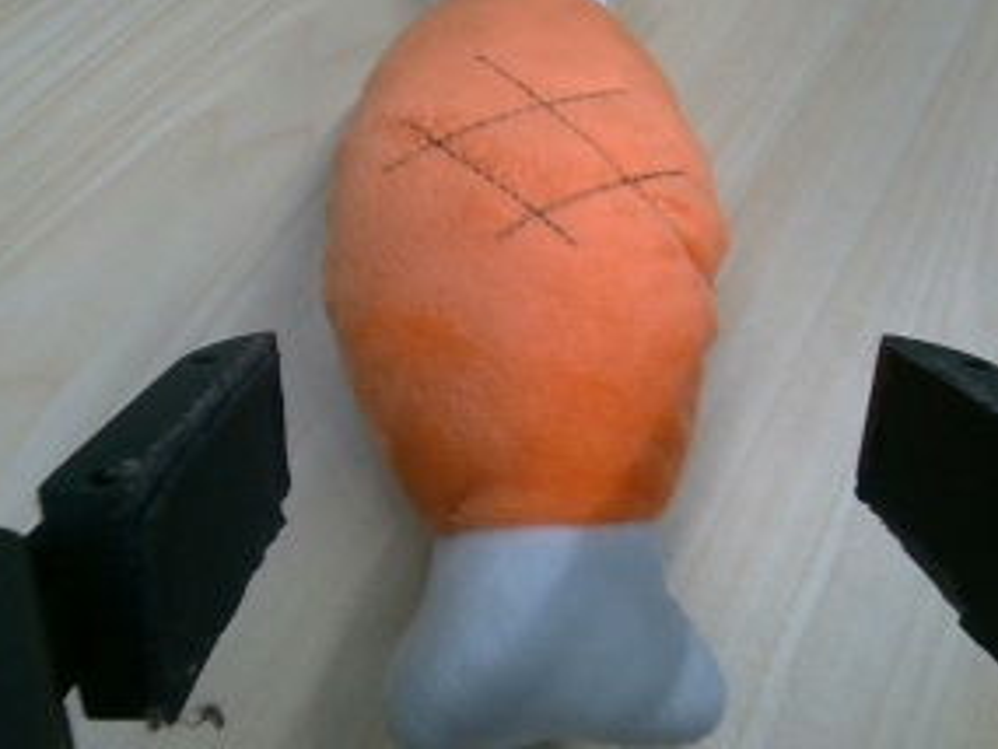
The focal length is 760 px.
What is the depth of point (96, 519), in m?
0.062
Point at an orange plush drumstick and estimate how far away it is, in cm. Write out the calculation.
Pixel: (520, 285)
Edge pixels: (334, 329), (712, 329)
Span in the image = 712 − 334 = 378 px
Physical span ≈ 6.7 cm
Distance = focal length × physical span ÷ span in the image = 760 × 6.7 ÷ 378 = 13.5 cm
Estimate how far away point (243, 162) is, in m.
0.185
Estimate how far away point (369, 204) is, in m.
0.134
